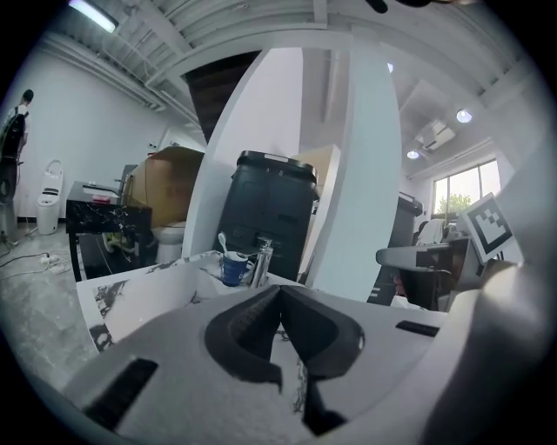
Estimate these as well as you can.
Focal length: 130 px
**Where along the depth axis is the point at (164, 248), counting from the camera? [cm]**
92.1cm

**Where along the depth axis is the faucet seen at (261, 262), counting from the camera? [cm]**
37.4cm

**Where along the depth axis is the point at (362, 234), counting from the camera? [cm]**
38.7cm

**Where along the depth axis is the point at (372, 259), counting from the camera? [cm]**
37.9cm

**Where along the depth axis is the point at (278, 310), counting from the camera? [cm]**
9.7cm

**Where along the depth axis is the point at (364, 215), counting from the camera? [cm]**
38.6cm

